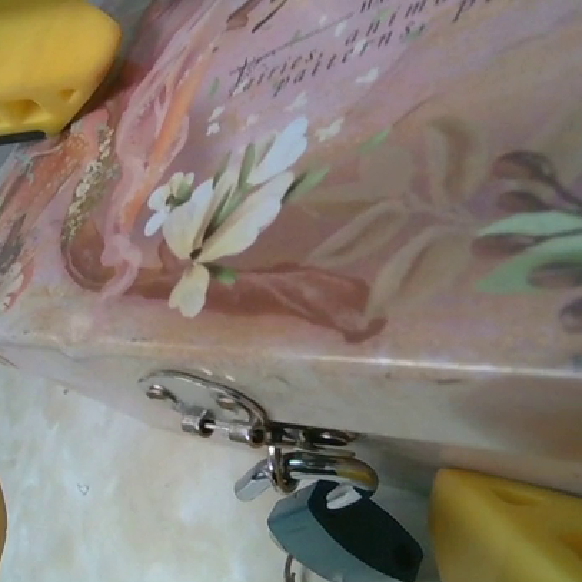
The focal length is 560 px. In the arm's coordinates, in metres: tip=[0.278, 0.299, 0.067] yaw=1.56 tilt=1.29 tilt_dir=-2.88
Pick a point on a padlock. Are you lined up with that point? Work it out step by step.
Padlock: at (349, 538)
Where the gripper would land, going straight down: (313, 538)
Error right in the picture ≈ 0.006 m
Error up in the picture ≈ -0.001 m
Picture right, in the arm's axes = (cos(yaw), sin(yaw)) = (cos(1.56), sin(1.56)) = (0.011, 1.000)
Picture up, in the arm's axes = (-sin(yaw), cos(yaw)) = (-1.000, 0.011)
Move = error right * picture right + error up * picture up = 0.006 * (0.011, 1.000) + (-0.001) * (-1.000, 0.011) = (0.001, 0.006) m
New position = tip + move = (0.278, 0.299) + (0.001, 0.006) = (0.279, 0.305) m
Length of the move = sqrt(0.001^2 + 0.006^2) = 0.006 m
Lined up (within 0.02 m)? 0.006 < 0.02, so yes
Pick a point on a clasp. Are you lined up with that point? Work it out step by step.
Clasp: at (212, 413)
Where the gripper would land, going straight down: (313, 538)
Error right in the picture ≈ 0.012 m, after correcting for the viewing angle (in raw pixels, the point is left of the landing spot)
Error up in the picture ≈ 0.005 m
Picture right, in the arm's axes = (cos(yaw), sin(yaw)) = (cos(1.56), sin(1.56)) = (0.011, 1.000)
Picture up, in the arm's axes = (-sin(yaw), cos(yaw)) = (-1.000, 0.011)
Move = error right * picture right + error up * picture up = 0.012 * (0.011, 1.000) + 0.005 * (-1.000, 0.011) = (-0.005, 0.012) m
New position = tip + move = (0.278, 0.299) + (-0.005, 0.012) = (0.273, 0.311) m
Length of the move = sqrt((-0.005)^2 + 0.012^2) = 0.013 m
Lined up (within 0.02 m)? 0.013 < 0.02, so yes
